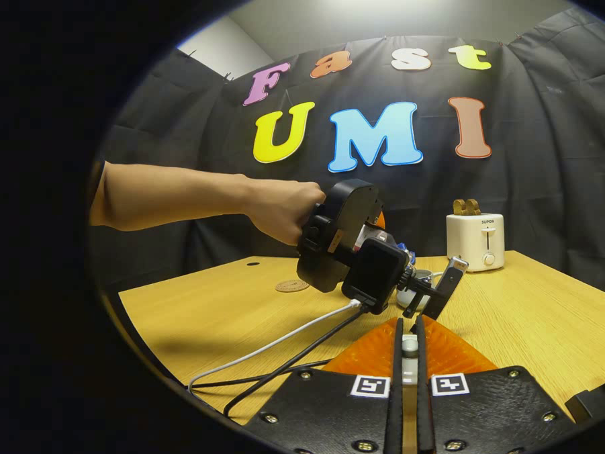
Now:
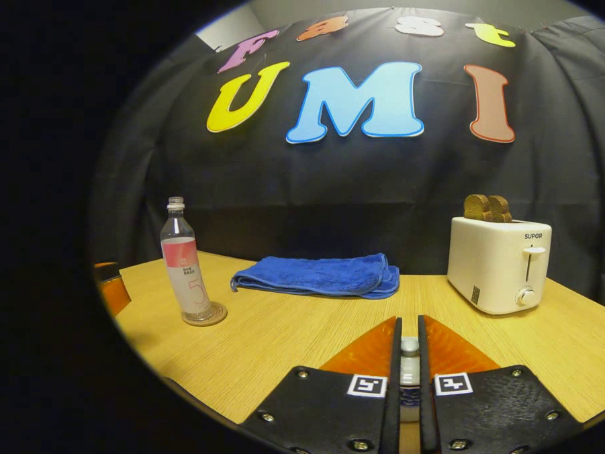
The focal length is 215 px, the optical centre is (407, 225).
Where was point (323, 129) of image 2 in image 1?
[354, 161]
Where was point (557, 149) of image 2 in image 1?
[526, 157]
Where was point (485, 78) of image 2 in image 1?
[465, 108]
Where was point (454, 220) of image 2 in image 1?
[448, 217]
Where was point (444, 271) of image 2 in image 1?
[445, 253]
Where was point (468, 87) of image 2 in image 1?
[452, 118]
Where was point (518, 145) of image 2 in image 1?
[494, 157]
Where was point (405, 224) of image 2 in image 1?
[417, 222]
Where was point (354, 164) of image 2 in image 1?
[379, 185]
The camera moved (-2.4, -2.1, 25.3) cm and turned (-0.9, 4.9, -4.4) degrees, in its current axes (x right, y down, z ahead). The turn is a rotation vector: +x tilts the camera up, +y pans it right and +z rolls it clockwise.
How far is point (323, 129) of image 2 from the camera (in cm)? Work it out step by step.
Same point in image 1: (354, 161)
Lens distortion: too large to triangulate
Depth by eye ≈ 45.5 cm
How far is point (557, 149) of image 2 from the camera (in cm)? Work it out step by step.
Same point in image 1: (526, 157)
Lens distortion: too large to triangulate
Depth by eye ≈ 49.4 cm
